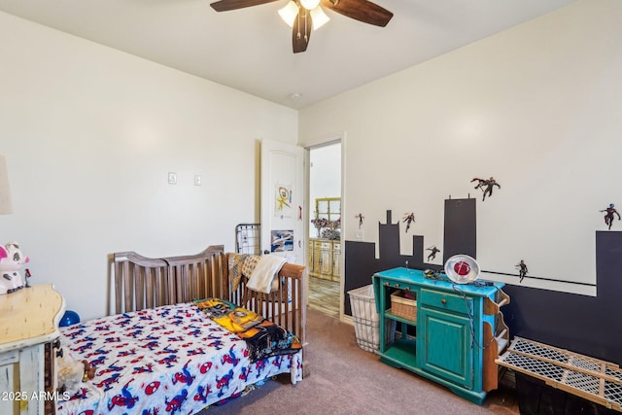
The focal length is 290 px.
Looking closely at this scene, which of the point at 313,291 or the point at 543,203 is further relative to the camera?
the point at 313,291

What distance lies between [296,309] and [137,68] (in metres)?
2.56

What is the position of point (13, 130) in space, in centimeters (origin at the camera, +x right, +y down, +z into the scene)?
(-215, -55, 206)

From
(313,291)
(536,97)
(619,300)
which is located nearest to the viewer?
(619,300)

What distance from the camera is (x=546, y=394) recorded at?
63.0 inches

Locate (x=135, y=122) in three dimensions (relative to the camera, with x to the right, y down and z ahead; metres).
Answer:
(-1.59, -0.77, 2.58)

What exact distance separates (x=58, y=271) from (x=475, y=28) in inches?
146

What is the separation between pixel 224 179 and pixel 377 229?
1763 millimetres

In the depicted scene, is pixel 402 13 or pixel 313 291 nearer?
pixel 402 13

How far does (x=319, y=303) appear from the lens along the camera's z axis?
399 cm

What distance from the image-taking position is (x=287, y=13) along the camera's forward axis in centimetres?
179

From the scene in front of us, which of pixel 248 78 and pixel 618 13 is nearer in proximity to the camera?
pixel 618 13

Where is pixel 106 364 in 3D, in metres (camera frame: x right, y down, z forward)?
(-1.14, 0.88, 1.59)

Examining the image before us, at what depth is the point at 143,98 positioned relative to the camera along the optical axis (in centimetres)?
263

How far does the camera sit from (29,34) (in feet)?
6.93

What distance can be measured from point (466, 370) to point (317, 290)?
2912mm

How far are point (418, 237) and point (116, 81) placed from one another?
304 centimetres

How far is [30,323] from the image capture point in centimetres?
108

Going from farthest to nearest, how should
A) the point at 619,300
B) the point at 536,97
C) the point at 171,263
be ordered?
the point at 171,263, the point at 536,97, the point at 619,300

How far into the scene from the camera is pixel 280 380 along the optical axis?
2158 millimetres

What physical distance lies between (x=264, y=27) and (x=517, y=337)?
2957 mm

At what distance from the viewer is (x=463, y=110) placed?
2.42 m

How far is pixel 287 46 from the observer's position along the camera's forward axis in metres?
2.40
